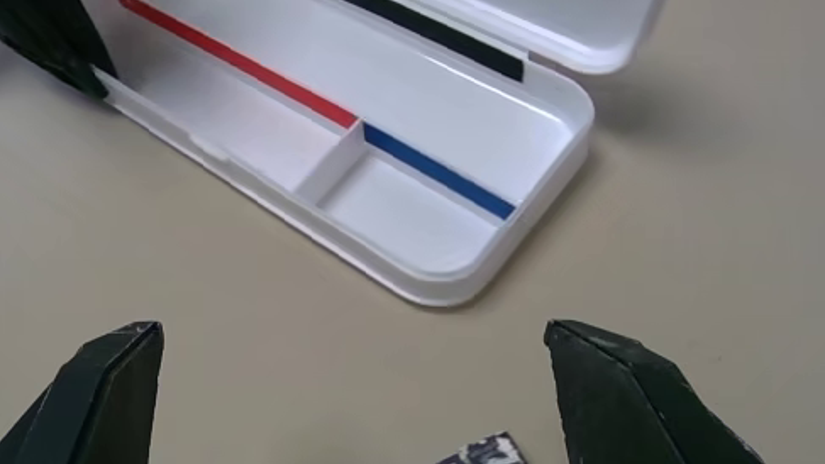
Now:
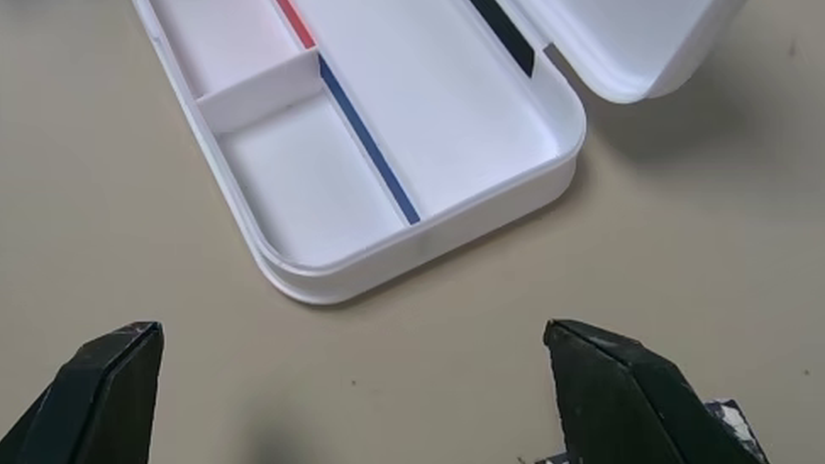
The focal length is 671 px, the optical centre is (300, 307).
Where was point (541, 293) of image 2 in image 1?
[359, 367]
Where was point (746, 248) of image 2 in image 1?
[509, 307]
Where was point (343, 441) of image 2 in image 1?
out of view
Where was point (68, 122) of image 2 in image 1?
out of view
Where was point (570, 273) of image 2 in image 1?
[380, 347]
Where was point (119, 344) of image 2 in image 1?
on the gripper
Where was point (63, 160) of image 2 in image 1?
out of view
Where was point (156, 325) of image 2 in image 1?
on the gripper
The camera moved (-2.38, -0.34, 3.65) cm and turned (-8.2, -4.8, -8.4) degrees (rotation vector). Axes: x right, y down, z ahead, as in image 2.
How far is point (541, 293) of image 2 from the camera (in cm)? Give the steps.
Match in image 1: (359, 367)
Lens distortion: small
With the camera's turn undone = (359, 367) rotated by (8.2, 4.8, 8.4) degrees = (413, 283)
Shift in x = 413 - 541 = -128 px
Pixels from centre = 413 - 300 = 113 px
Depth = (focal length * move right - pixels from centre * move ahead) / shift = (671 * (-2.38) - 113 * 3.65) / (-128) = (-1596.98 - 412.45) / (-128) = -2009.43 / (-128) = 15.7 cm
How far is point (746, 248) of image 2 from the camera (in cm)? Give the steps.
Match in image 1: (509, 307)
Lens distortion: small
With the camera's turn undone = (509, 307) rotated by (8.2, 4.8, 8.4) degrees = (579, 245)
Shift in x = 579 - 746 = -167 px
Pixels from centre = 579 - 300 = 279 px
Depth = (focal length * move right - pixels from centre * move ahead) / shift = (671 * (-2.38) - 279 * 3.65) / (-167) = (-1596.98 - 1018.35) / (-167) = -2615.33 / (-167) = 15.7 cm
